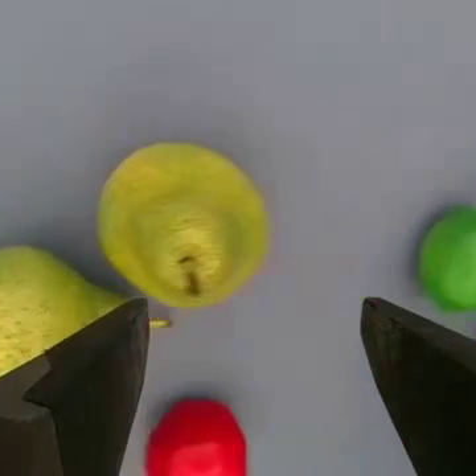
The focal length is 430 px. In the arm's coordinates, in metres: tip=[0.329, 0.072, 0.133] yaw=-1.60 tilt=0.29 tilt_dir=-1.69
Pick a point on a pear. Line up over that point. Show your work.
Pear: at (183, 225)
Spot straight below the gripper: (208, 252)
Error right in the image ≈ -0.008 m
Error up in the image ≈ 0.009 m
Image right, in the arm's axes = (cos(yaw), sin(yaw)) = (cos(-1.60), sin(-1.60)) = (-0.029, -1.000)
Image up, in the arm's axes = (-sin(yaw), cos(yaw)) = (1.000, -0.029)
Move = error right × image right + error up × image up = -0.008 × (-0.029, -1.000) + 0.009 × (1.000, -0.029) = (0.009, 0.008) m
Target = tip + move = (0.329, 0.072) + (0.009, 0.008) = (0.338, 0.080) m
Length of the move = √(0.009² + 0.008²) = 0.012 m
Lined up before moving (within 0.02 m)? 0.012 < 0.02, so yes
